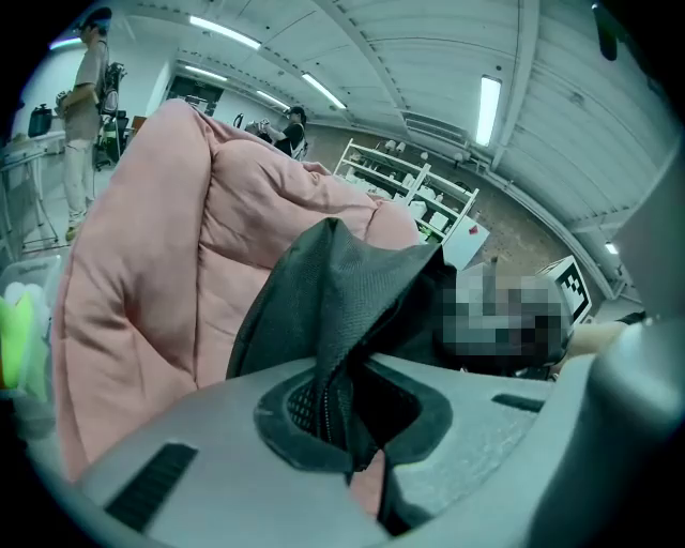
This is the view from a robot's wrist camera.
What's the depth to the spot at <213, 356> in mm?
Roughly 215 mm.
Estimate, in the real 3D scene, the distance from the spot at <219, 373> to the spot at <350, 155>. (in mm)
Roughly 4462 mm.
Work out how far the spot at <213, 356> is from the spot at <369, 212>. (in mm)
Roughly 464 mm.
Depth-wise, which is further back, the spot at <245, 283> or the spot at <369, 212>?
The spot at <369, 212>.
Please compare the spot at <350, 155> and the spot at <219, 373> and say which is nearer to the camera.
The spot at <219, 373>.
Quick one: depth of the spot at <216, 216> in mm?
Roughly 215 mm.
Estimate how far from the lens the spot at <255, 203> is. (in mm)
Roughly 235 mm.
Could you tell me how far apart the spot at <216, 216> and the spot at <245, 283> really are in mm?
Roughly 127 mm.
